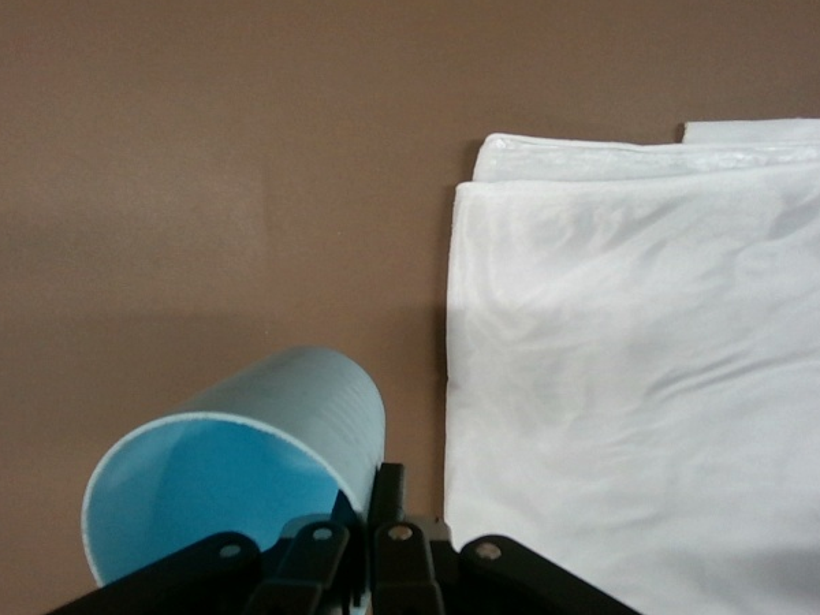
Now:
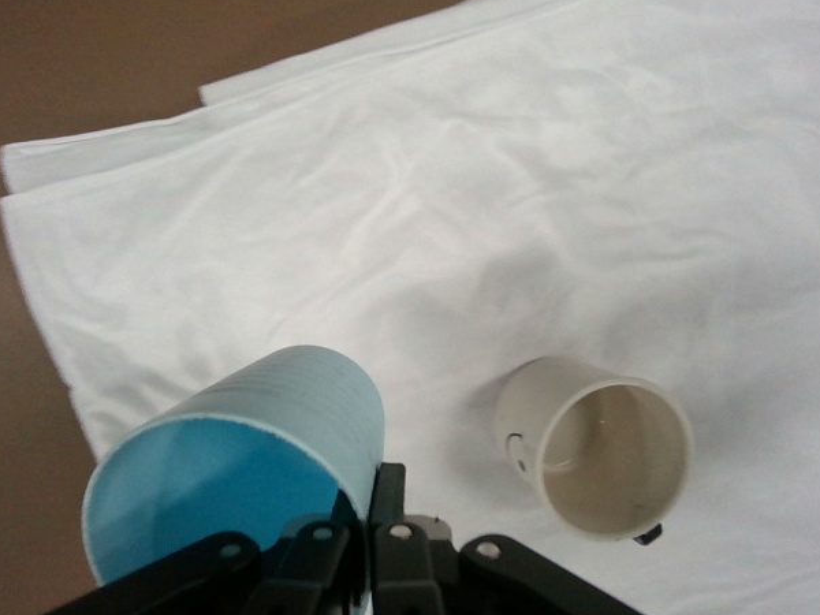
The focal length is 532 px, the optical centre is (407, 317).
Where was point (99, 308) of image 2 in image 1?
[510, 315]
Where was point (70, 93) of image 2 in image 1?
[558, 95]
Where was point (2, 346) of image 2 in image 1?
[397, 322]
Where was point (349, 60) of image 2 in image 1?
out of view
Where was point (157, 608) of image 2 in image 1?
on the gripper
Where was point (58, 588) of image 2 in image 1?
hidden
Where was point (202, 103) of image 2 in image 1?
[683, 139]
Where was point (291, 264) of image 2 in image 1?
[709, 326]
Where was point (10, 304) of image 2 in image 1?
[420, 284]
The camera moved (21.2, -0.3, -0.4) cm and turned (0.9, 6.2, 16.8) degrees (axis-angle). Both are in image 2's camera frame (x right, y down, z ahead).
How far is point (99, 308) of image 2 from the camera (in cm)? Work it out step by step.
Match in image 1: (510, 315)
Lens distortion: small
Corrected for the turn = (510, 315) rotated by (-0.9, -6.2, -16.8) degrees = (448, 302)
Shift in x = 448 − 99 = 349 px
Pixels from centre = 448 − 407 = 41 px
Depth = (focal length × move right − pixels from centre × move ahead) ÷ shift = (532 × 21.2 − 41 × (-0.4)) ÷ 349 = (11278.4 − (-16.4)) ÷ 349 = 11294.8 ÷ 349 = 32.4 cm
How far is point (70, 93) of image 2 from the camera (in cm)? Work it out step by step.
Match in image 1: (558, 95)
Lens distortion: small
Corrected for the turn = (558, 95) rotated by (-0.9, -6.2, -16.8) degrees = (430, 83)
Shift in x = 430 − 70 = 360 px
Pixels from centre = 430 − 407 = 23 px
Depth = (focal length × move right − pixels from centre × move ahead) ÷ shift = (532 × 21.2 − 23 × (-0.4)) ÷ 360 = (11278.4 − (-9.2)) ÷ 360 = 11287.6 ÷ 360 = 31.4 cm
